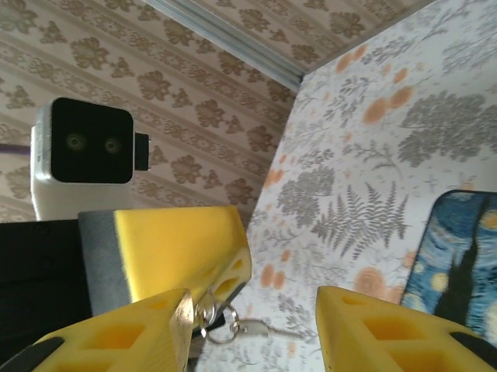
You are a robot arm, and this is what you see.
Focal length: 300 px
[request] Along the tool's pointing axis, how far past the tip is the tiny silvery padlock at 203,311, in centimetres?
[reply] I'd say 1.4 centimetres.
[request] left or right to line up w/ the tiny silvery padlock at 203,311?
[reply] Left for the tiny silvery padlock at 203,311.
